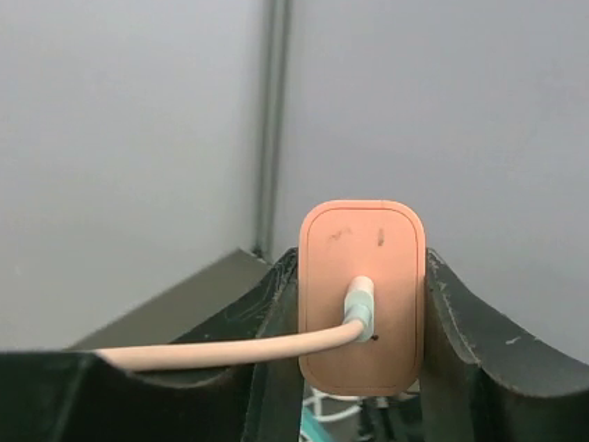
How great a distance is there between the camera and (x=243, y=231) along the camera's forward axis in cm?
104.7

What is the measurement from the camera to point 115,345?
0.855 meters

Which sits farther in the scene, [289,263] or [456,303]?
[289,263]

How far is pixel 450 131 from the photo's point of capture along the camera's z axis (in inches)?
28.70

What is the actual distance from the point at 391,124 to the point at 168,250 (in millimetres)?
412

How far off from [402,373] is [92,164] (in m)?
0.675

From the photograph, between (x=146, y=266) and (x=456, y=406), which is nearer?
(x=456, y=406)

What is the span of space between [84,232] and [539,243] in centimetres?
61.4

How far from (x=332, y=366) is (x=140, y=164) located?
71.0cm

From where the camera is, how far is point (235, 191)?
0.972 m

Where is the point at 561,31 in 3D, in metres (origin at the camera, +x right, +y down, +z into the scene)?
(0.306, -0.217, 0.580)

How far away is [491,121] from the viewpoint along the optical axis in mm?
683

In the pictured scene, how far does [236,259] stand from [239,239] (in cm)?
3.7

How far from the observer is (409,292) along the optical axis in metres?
0.115

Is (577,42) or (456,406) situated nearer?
(456,406)

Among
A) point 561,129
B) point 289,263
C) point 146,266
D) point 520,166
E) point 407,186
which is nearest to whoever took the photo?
point 289,263

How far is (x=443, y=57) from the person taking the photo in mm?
692

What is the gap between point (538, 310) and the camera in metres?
0.746

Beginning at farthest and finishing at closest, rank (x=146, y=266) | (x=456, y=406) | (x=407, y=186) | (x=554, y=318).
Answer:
(x=146, y=266) > (x=407, y=186) > (x=554, y=318) > (x=456, y=406)

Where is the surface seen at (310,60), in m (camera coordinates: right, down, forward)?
(0.025, -0.253, 0.847)

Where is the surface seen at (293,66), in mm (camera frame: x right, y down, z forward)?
(-1, -251, 875)

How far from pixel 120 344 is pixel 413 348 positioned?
809mm

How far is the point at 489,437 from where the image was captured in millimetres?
63
